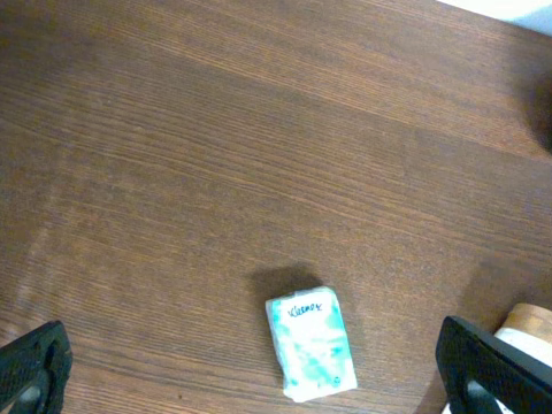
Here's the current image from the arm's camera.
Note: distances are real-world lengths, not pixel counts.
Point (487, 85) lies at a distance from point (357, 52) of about 13.9 cm.
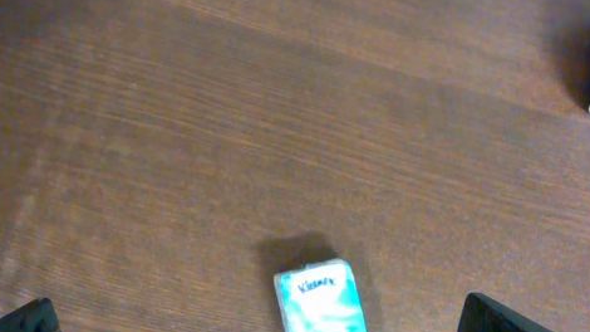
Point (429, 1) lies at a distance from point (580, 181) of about 20.7 cm.
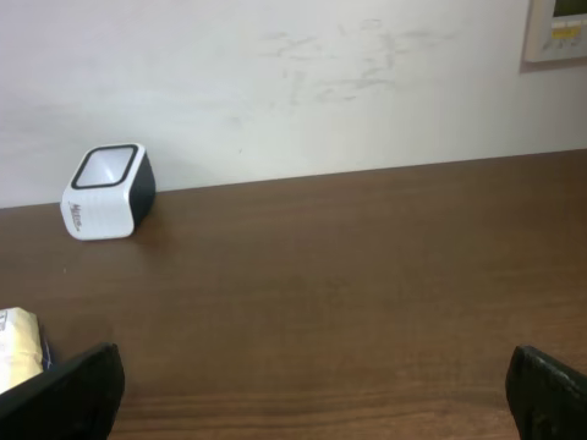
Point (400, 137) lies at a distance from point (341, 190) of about 13.1 cm.
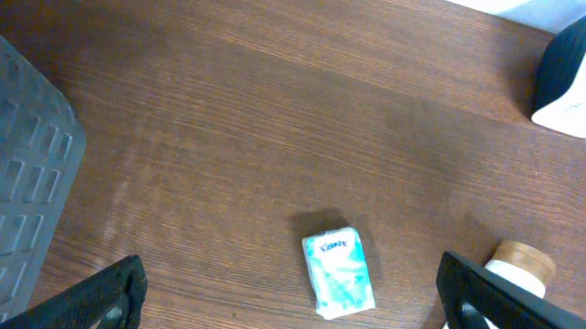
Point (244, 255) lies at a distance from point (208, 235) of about 4.1 cm.
